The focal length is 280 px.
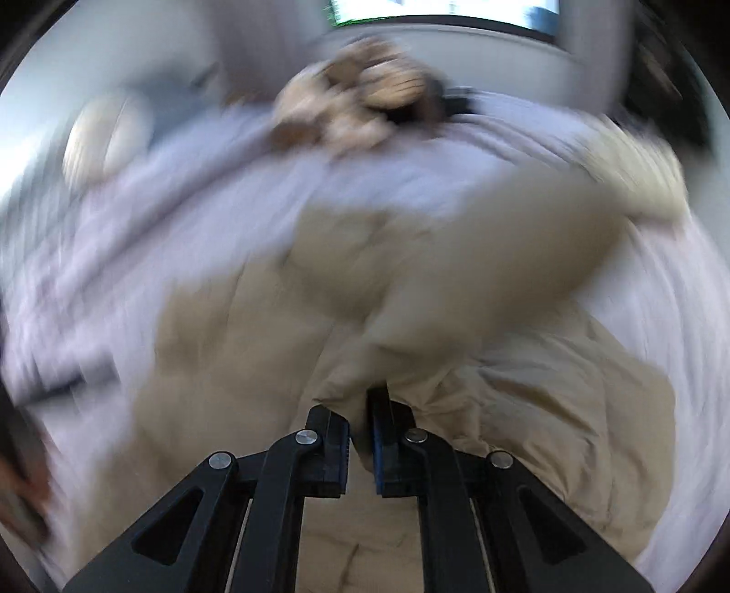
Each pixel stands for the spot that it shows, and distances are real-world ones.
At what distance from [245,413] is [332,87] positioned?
0.770 metres

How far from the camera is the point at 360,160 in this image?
0.496 m

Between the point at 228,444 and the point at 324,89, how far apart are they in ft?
2.479

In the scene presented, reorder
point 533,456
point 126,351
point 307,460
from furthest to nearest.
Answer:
point 126,351 → point 533,456 → point 307,460

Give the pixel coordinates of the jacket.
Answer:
[456,283]

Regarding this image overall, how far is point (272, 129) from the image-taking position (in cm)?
55.6

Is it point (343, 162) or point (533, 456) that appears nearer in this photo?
point (533, 456)

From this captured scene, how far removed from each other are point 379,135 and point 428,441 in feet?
1.782

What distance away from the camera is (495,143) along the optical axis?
1.577ft

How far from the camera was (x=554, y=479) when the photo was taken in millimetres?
121

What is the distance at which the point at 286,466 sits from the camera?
6.2 centimetres

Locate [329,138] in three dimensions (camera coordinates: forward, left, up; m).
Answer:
(0.549, 0.066, 0.390)

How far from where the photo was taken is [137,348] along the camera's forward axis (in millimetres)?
316

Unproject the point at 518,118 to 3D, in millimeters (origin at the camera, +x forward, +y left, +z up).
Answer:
(595, -488, 581)

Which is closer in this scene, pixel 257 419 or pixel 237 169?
pixel 257 419

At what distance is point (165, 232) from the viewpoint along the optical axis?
0.465 metres

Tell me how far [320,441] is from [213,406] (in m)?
0.175

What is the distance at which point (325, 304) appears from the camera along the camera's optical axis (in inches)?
9.46
